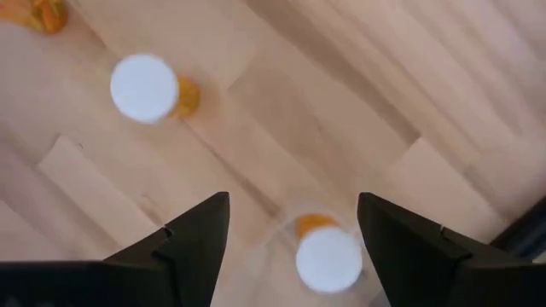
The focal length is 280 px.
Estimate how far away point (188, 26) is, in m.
0.243
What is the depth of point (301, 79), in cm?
24.3
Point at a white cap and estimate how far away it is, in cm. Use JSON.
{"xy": [142, 82], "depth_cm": 18.4}
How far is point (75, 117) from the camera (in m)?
0.257
